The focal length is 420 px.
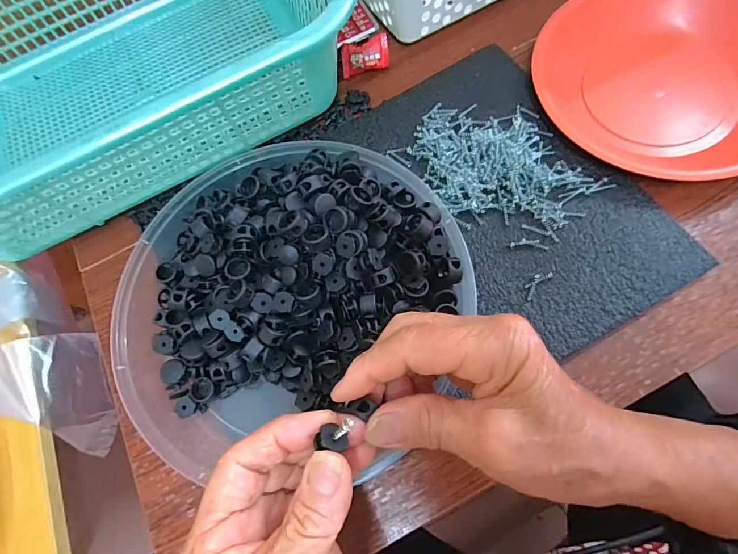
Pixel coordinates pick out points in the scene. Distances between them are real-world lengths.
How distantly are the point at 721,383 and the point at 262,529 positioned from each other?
3.299 feet

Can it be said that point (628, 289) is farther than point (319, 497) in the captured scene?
Yes

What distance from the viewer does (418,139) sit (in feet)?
1.098

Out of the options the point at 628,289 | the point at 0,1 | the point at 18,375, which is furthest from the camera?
the point at 0,1

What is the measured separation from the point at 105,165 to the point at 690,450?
37.3 cm

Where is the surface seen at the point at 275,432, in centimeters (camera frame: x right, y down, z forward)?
(-4.0, 6.7, 17.9)

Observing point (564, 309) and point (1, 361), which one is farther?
point (1, 361)

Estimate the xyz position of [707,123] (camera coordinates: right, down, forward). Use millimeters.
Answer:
(265, -120, 327)

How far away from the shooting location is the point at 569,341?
10.70 inches

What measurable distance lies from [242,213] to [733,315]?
1.113 ft

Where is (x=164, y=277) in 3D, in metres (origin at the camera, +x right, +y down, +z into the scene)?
(-0.149, 0.000, 0.304)

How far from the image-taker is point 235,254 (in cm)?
27.9

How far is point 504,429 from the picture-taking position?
0.160 m

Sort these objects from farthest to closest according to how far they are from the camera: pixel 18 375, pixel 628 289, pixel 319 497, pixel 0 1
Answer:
1. pixel 0 1
2. pixel 18 375
3. pixel 628 289
4. pixel 319 497

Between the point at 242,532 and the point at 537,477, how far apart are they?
11.9 centimetres

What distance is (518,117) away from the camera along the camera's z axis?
334 mm

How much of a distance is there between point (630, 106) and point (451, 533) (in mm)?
615

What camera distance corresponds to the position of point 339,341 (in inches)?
10.46

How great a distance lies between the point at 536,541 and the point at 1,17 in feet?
2.949

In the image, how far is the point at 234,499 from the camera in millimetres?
170

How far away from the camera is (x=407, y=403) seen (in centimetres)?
18.7

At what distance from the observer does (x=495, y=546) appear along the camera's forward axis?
0.622m

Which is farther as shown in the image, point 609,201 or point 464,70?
point 464,70
